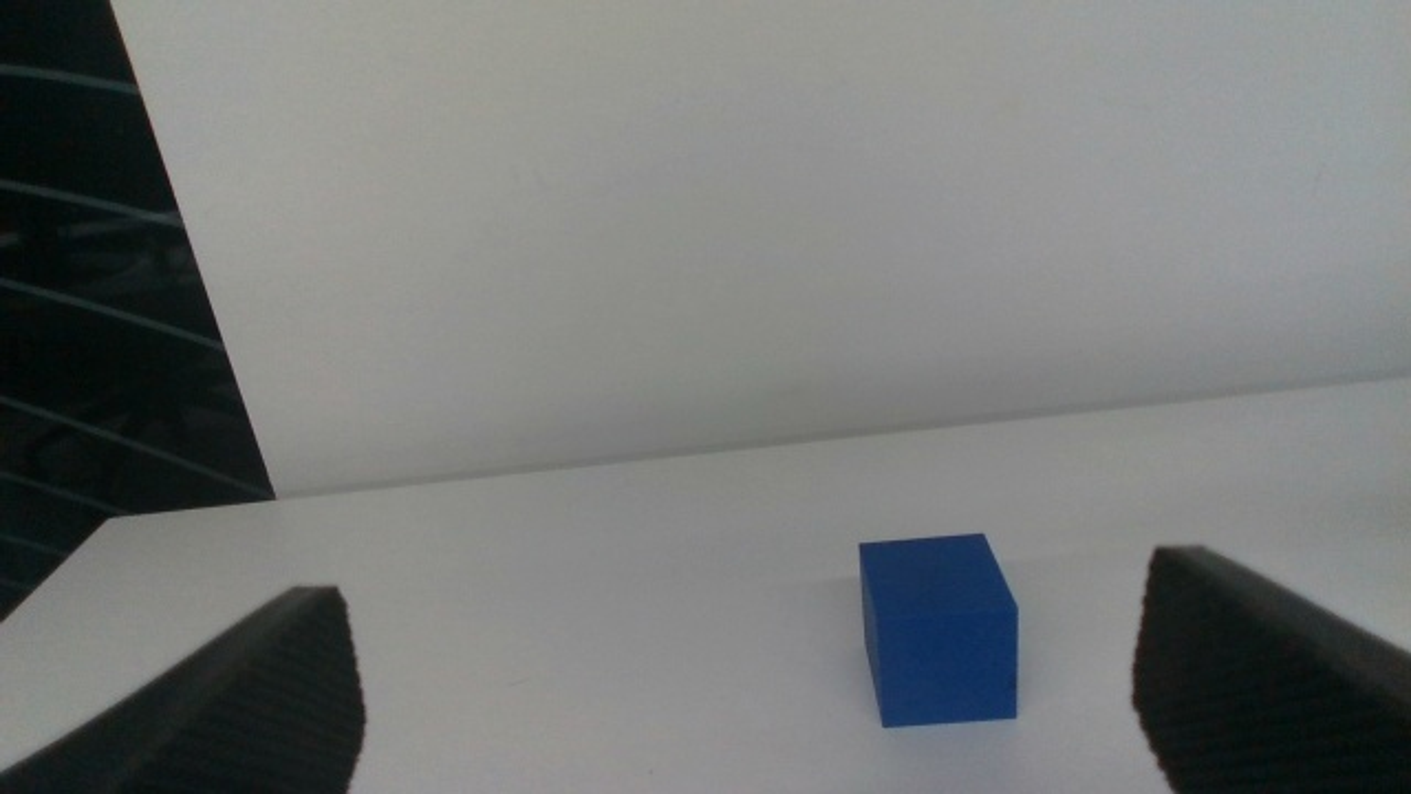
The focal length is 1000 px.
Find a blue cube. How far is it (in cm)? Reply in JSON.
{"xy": [938, 603], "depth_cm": 35.8}
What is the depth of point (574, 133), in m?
0.567
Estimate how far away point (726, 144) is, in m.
0.571
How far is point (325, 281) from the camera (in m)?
0.598
